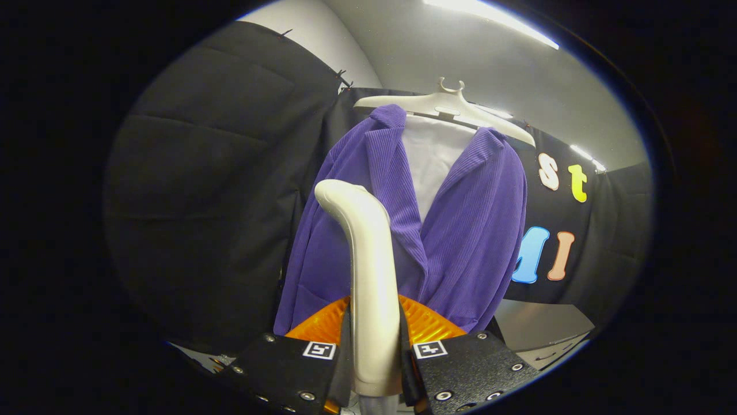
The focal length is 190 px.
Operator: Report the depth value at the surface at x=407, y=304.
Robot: 11.7 centimeters
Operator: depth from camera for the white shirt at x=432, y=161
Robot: 27.5 centimeters
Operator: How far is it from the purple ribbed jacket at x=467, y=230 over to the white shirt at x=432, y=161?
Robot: 13.1 centimeters
